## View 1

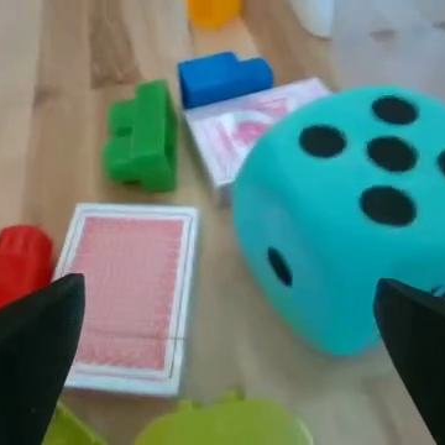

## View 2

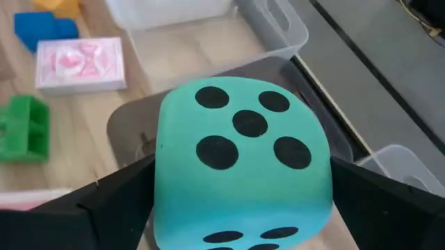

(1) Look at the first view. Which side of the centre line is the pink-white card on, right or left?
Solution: Left
